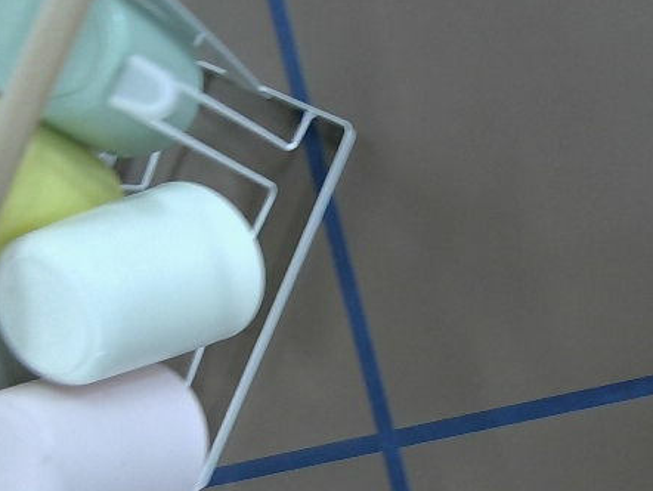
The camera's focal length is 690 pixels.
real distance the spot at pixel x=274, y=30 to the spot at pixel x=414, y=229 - 14.5 centimeters
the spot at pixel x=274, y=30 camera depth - 41.1 centimeters
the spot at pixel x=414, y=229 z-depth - 38.1 centimeters
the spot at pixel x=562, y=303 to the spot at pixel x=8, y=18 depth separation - 8.8 centimeters
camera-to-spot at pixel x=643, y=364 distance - 34.7 centimeters
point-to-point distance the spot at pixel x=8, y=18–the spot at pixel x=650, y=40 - 30.9 centimeters
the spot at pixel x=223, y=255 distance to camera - 28.4 centimeters
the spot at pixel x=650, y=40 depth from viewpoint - 36.3 centimeters
